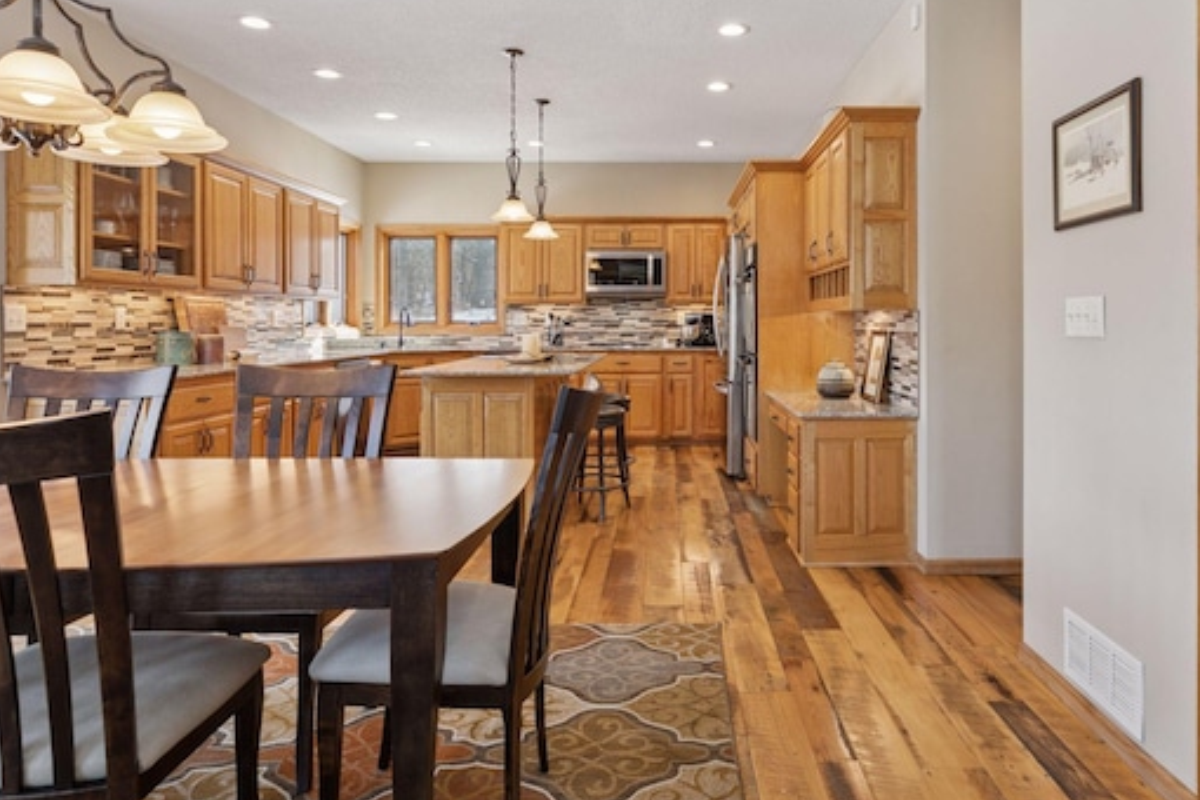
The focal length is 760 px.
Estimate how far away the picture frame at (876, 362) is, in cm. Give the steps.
Endpoints: (880, 330), (871, 402)
Physical size ≈ 39.0 cm
Size in the image = √((880 − 871)² + (402 − 330)²) = 73 px
Depth = focal length × physical size ÷ size in the image = 760 × 39.0 ÷ 73 = 406.0 cm
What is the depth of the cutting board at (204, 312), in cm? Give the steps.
Endpoints: (175, 314), (227, 314)
Physical size ≈ 33.3 cm
Size in the image = 227 − 175 = 52 px
Depth = focal length × physical size ÷ size in the image = 760 × 33.3 ÷ 52 = 486.7 cm
